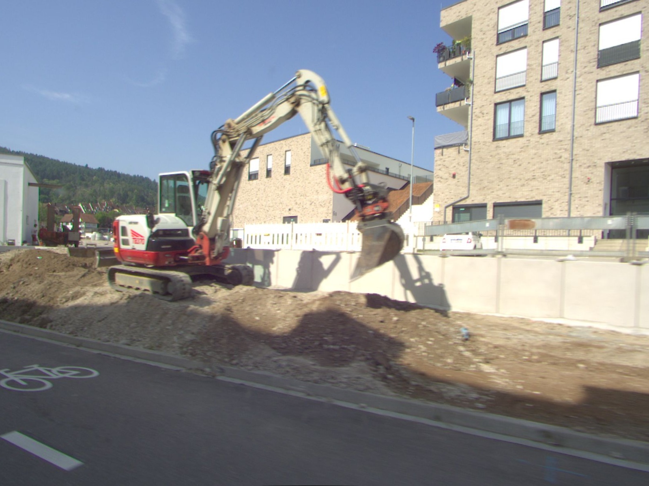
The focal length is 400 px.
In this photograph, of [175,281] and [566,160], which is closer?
[175,281]

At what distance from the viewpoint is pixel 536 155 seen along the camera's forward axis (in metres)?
25.4

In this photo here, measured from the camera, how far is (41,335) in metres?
7.26

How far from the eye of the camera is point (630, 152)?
22.3 metres

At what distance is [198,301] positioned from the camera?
7.41m

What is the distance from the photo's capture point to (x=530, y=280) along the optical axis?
7202 mm

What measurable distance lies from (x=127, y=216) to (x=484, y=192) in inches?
965

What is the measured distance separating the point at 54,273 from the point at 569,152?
2643 cm

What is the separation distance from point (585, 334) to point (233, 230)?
278 inches

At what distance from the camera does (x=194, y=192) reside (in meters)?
8.49

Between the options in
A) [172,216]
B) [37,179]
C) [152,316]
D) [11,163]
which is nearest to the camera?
[152,316]

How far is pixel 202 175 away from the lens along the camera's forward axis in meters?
8.76

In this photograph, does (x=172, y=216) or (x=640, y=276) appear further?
(x=172, y=216)

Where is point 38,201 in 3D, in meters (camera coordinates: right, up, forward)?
(-25.58, 3.61, 34.52)

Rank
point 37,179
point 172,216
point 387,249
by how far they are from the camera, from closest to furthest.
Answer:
point 387,249 < point 172,216 < point 37,179

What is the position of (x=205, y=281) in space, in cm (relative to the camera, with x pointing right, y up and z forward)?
(-263, -81, 864)

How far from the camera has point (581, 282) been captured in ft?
22.4

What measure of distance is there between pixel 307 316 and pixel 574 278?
4539 mm

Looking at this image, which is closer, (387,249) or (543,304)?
(387,249)

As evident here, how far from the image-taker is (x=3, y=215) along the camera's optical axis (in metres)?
25.7

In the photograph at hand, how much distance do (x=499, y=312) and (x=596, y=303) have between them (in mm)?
1463

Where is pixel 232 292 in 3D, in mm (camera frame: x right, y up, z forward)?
(-1840, -949, 7841)

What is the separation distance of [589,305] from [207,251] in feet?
22.7
